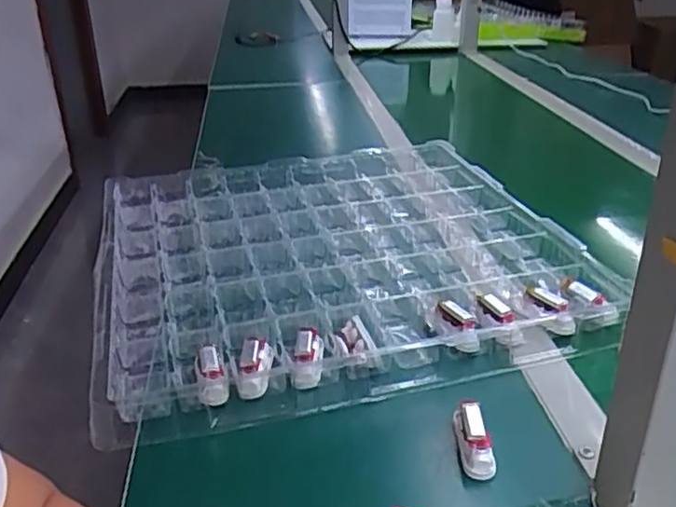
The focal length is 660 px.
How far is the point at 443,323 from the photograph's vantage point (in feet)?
1.82

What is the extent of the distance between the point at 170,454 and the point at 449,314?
0.25 metres

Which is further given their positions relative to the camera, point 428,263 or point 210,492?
point 428,263

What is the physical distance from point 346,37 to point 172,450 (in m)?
1.59

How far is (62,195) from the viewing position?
8.929ft

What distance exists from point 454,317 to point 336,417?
135 millimetres

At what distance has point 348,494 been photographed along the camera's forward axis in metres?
0.45

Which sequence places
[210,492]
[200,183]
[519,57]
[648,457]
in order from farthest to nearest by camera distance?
[519,57]
[200,183]
[210,492]
[648,457]

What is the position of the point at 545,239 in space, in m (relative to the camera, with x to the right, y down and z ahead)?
(0.220, -0.015, 0.700)

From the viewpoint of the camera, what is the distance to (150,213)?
805 millimetres

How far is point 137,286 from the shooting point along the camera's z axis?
688mm

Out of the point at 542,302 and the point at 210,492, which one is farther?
the point at 542,302

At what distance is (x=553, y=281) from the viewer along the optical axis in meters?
0.62

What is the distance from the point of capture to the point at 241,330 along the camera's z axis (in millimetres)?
569

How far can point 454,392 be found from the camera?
0.51 m

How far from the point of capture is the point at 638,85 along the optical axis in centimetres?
138.4

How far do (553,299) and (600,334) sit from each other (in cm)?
4.8

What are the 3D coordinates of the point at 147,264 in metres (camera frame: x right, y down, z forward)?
(-0.201, 0.011, 0.707)

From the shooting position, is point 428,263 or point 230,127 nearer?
point 428,263

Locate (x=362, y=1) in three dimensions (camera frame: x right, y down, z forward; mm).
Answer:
(75, -775, 2052)

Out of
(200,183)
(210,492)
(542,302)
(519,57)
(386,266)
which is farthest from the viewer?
(519,57)

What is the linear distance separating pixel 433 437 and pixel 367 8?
1770 mm

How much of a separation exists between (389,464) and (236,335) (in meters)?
0.18
